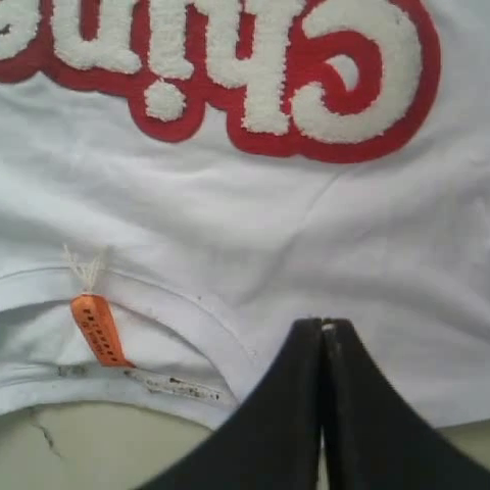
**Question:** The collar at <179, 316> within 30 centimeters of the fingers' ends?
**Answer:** yes

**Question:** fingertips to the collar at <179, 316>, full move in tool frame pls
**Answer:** left: 7.9 centimeters / down: 7.4 centimeters / forward: 14.0 centimeters

